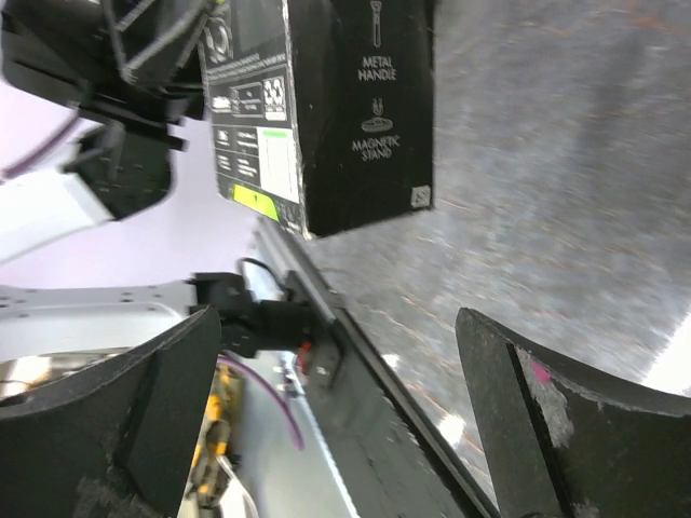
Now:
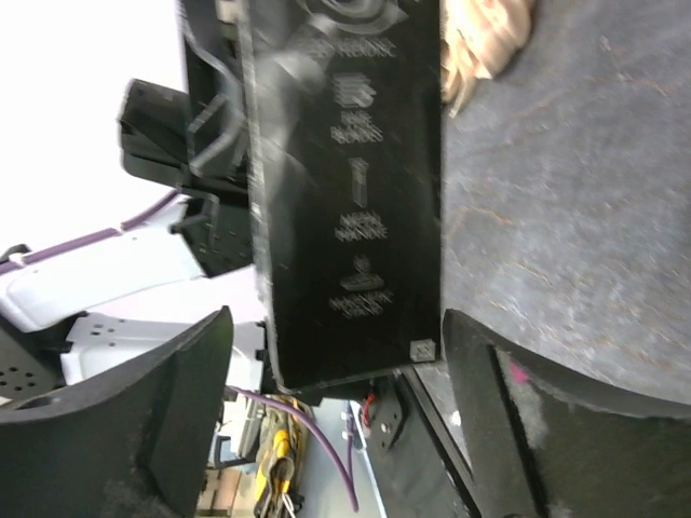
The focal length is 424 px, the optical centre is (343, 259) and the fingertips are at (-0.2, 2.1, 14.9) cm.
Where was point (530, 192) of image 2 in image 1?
[452, 134]
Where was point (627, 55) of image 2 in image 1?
[533, 4]
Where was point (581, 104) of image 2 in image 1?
[494, 49]
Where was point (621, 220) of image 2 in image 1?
[531, 150]
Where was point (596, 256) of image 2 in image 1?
[511, 184]
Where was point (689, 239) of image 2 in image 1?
[585, 160]
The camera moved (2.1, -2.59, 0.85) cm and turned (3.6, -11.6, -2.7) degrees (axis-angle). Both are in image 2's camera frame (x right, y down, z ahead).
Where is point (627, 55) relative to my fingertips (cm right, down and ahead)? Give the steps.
In image 1: (533, 4)
Lens distortion: small
Corrected for the turn = (533, 4) rotated by (-3.6, 11.6, 2.7) degrees = (651, 22)
Disparity in y = 22 - 55 = -33 px
Pixels from centre = 22 - 259 = -237 px
Depth = (focal length × move down - pixels from centre × move ahead) / disparity = (424 × (-2.59) - (-237) × 0.85) / (-33) = (-1098.16 - (-201.45)) / (-33) = -896.71 / (-33) = 27.2 cm
Right of the camera ≈ 18.5 cm
Down from the camera ≈ -13.3 cm
From the fingertips = (right, down, depth) - fingertips = (18.5, -13.3, 27.2) - (-0.2, 2.1, 14.9) = (18.7, -15.4, 12.3) cm
Is that point where the fingertips would close? no
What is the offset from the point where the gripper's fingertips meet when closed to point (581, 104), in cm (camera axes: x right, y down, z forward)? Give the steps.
In image 1: (494, 49)
Lens distortion: small
Corrected for the turn = (494, 49) rotated by (-3.6, 11.6, 2.7) degrees = (604, 72)
Disparity in y = 72 - 104 = -32 px
Pixels from centre = 72 - 259 = -187 px
Depth = (focal length × move down - pixels from centre × move ahead) / disparity = (424 × (-2.59) - (-187) × 0.85) / (-32) = (-1098.16 - (-158.95)) / (-32) = -939.21 / (-32) = 29.4 cm
Right of the camera ≈ 16.7 cm
Down from the camera ≈ -11.0 cm
From the fingertips = (right, down, depth) - fingertips = (16.7, -11.0, 29.4) - (-0.2, 2.1, 14.9) = (16.9, -13.1, 14.5) cm
Is that point where the fingertips would close? no
